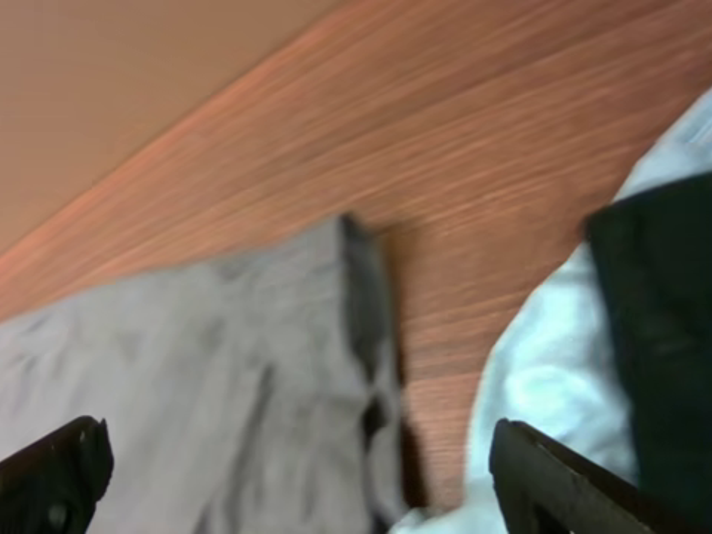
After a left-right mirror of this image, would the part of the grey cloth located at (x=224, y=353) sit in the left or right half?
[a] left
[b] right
b
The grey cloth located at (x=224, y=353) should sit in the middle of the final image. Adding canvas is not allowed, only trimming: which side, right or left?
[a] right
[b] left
a
